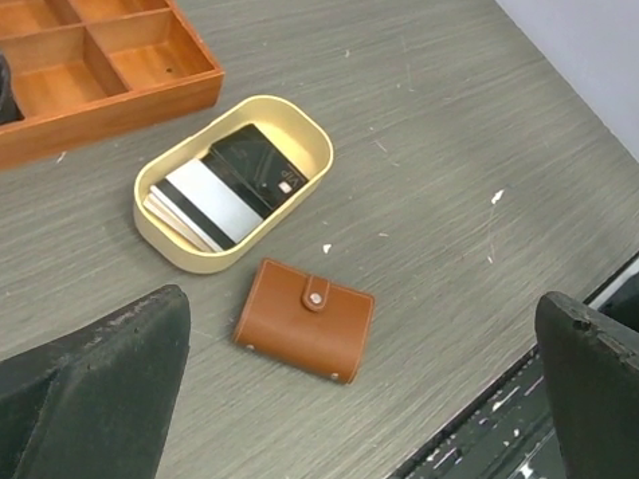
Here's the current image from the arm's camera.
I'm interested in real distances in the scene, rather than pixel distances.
point 152,435–point 126,285 distance	0.36 m
direct distance point 638,220–point 415,329	0.39 m
point 126,285 camera range	0.47 m
range to point 638,220	0.72 m
